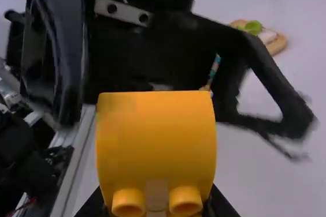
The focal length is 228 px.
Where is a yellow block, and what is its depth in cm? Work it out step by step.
Location: (156, 138)
Edge pixels: (96, 166), (215, 163)
Size in pixels = √((215 − 96)² + (166 − 163)²) = 119 px
Physical size ≈ 3.4 cm
Depth = focal length × physical size ÷ size in pixels = 228 × 3.4 ÷ 119 = 6.5 cm
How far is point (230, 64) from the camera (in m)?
0.15
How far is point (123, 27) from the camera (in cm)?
13.0
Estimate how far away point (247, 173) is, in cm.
27.4
